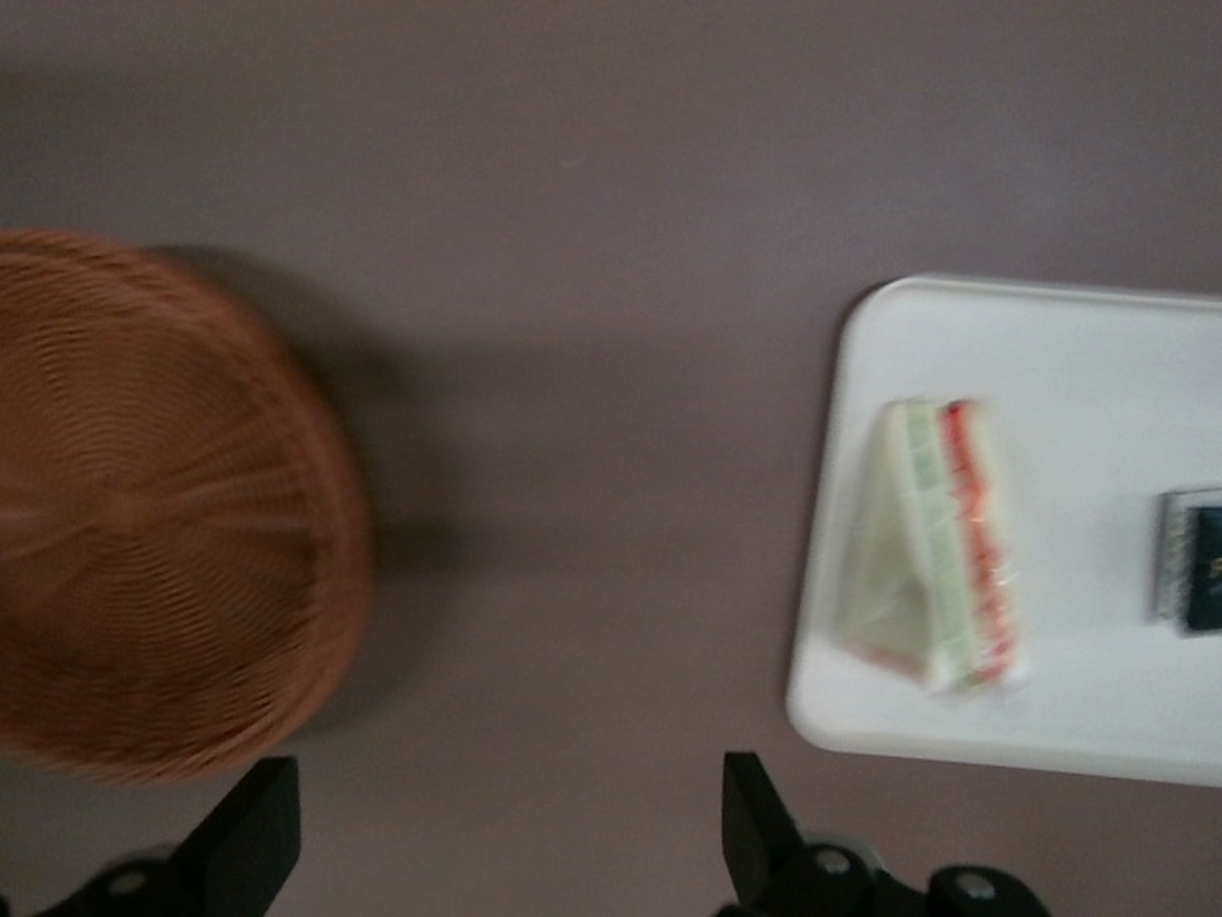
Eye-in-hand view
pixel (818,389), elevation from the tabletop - 0.000 m
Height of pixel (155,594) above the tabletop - 0.016 m
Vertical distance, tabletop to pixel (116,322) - 0.018 m
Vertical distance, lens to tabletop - 0.392 m
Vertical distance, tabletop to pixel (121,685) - 0.021 m
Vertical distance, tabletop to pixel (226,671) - 0.023 m
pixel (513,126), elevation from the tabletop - 0.000 m
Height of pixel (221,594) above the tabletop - 0.018 m
